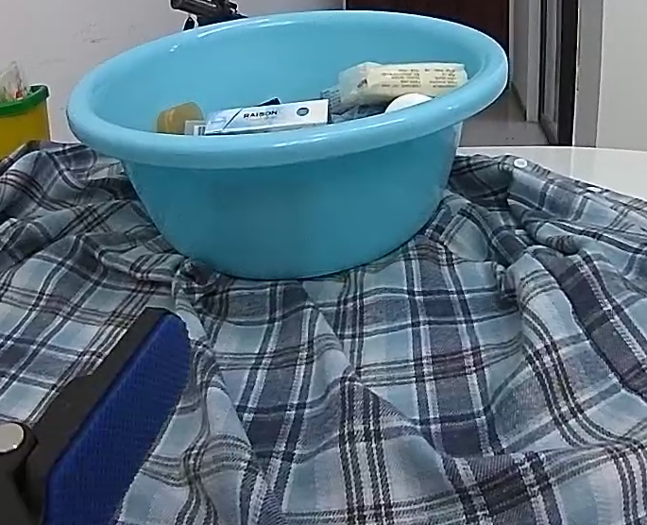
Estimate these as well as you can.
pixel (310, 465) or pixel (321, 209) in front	pixel (310, 465)
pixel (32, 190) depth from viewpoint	0.491 m
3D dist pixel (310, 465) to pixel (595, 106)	1.573 m
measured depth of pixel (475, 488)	0.198 m
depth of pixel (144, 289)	0.371 m
